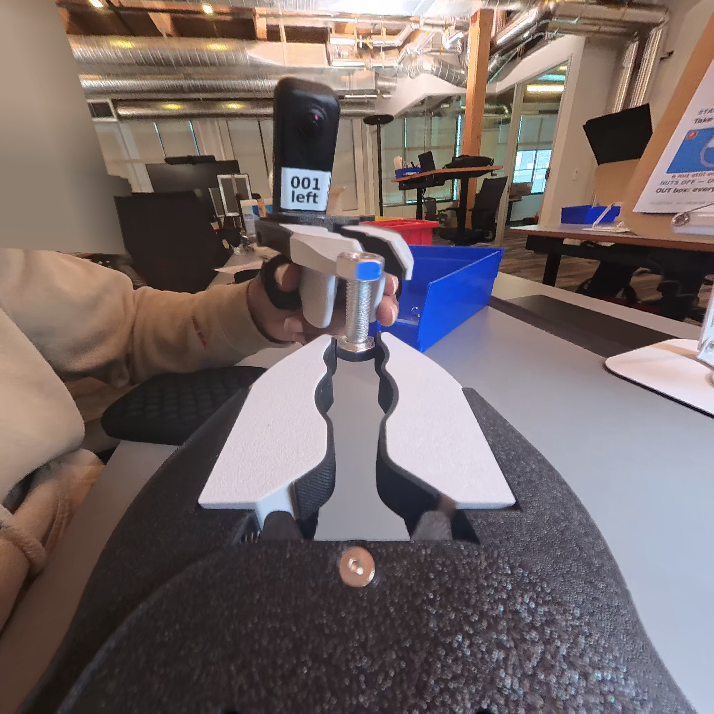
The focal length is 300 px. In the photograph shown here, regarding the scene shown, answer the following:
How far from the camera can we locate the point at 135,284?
136.3cm

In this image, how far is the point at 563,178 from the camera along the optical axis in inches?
168.27

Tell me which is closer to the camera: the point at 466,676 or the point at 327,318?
the point at 466,676

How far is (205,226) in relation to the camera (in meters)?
1.294

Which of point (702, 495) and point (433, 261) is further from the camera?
point (433, 261)

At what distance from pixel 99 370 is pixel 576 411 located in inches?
20.37

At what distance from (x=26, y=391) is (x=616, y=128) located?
2.278 metres

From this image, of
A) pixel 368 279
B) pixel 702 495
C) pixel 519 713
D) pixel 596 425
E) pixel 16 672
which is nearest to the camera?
pixel 519 713

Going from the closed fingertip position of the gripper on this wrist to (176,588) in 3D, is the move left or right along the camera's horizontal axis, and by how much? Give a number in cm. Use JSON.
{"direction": "left", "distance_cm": 2.8}

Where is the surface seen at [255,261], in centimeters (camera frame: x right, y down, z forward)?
(-37.7, -35.6, 111.4)

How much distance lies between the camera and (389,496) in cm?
7.6

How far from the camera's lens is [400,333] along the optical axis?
1.327 feet

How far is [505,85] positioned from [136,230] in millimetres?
6098

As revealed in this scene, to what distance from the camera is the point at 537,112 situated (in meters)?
4.632

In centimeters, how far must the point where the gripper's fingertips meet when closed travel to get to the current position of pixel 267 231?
9.2

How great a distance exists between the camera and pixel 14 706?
138 mm

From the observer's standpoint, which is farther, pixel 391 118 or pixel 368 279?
pixel 391 118

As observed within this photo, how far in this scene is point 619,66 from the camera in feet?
12.446

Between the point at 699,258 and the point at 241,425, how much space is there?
1959 millimetres

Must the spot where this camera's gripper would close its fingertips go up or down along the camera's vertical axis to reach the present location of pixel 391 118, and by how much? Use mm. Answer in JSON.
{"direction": "up", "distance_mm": 3143}

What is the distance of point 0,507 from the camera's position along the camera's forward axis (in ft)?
0.607

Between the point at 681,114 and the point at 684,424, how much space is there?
30.0 cm

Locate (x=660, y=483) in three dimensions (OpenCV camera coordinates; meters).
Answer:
(0.219, 0.091, 0.216)

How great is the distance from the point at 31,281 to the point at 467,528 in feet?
1.315

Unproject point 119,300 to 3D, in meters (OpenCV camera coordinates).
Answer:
(-0.272, -0.064, 0.342)

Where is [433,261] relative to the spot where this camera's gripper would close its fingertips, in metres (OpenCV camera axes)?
(0.161, -0.192, 0.487)

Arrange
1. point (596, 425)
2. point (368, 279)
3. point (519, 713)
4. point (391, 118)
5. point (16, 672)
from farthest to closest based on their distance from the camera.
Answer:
point (391, 118)
point (596, 425)
point (16, 672)
point (368, 279)
point (519, 713)
